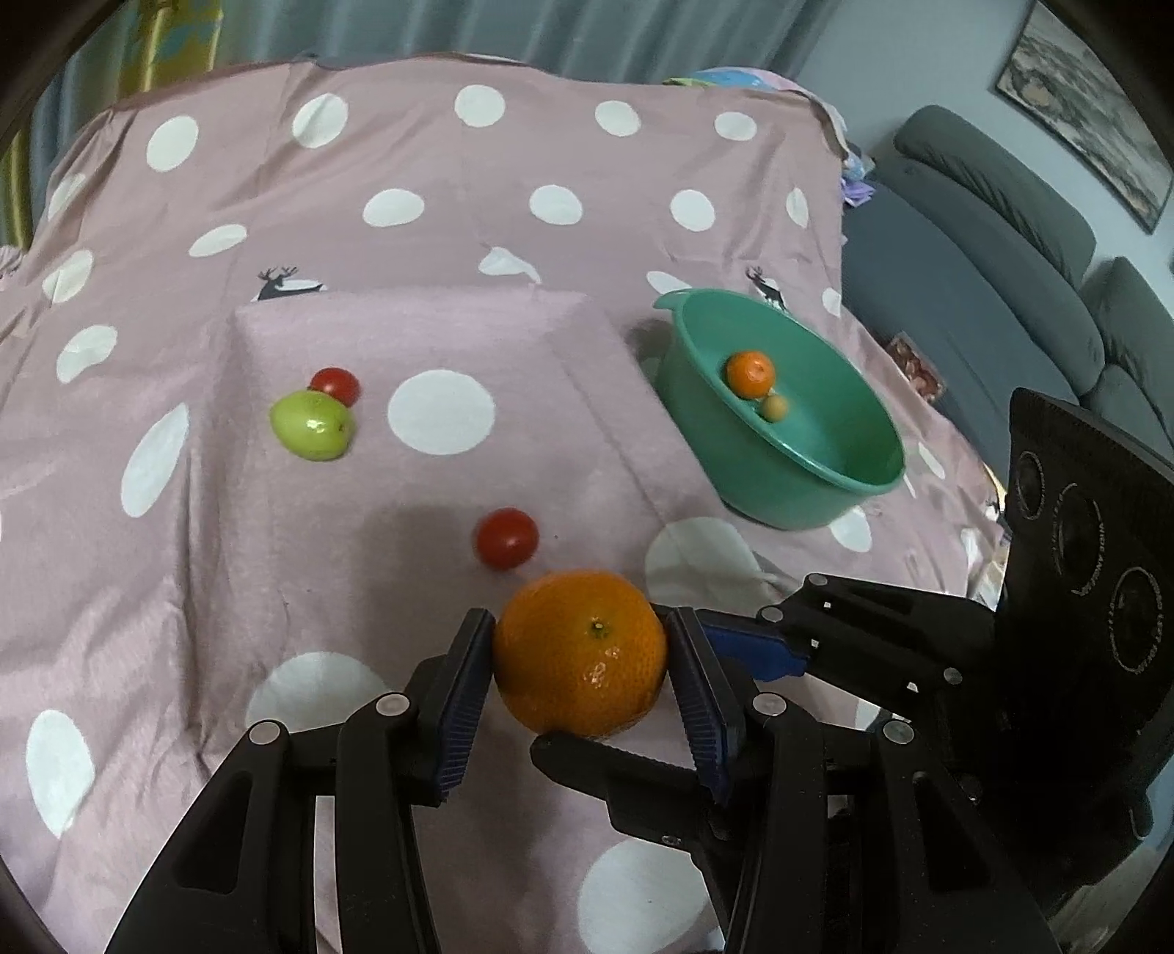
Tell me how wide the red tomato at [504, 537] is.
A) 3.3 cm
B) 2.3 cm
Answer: A) 3.3 cm
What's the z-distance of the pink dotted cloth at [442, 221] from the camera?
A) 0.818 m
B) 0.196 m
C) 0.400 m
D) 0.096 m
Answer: C) 0.400 m
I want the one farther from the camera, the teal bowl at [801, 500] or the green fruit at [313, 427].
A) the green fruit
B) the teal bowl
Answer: B) the teal bowl
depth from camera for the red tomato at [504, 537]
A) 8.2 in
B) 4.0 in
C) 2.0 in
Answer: A) 8.2 in
